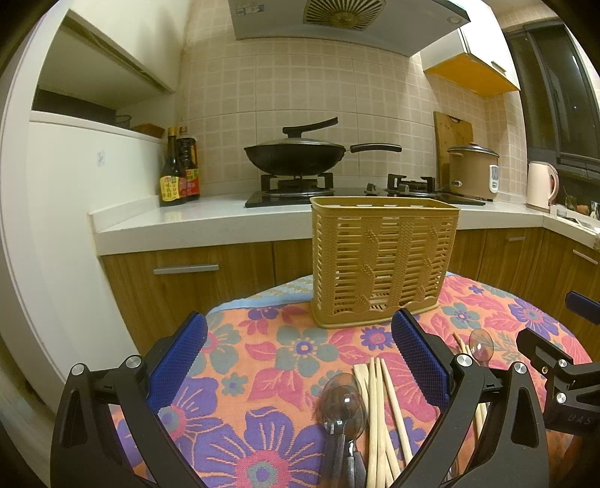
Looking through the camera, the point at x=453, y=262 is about 0.513 meters away.
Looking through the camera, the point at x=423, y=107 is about 0.909 meters away.
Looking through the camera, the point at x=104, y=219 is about 0.385 meters away.
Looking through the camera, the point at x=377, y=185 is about 1.015 meters away.
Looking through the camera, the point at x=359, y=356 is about 0.218 meters away.
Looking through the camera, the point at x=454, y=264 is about 0.518 meters away.
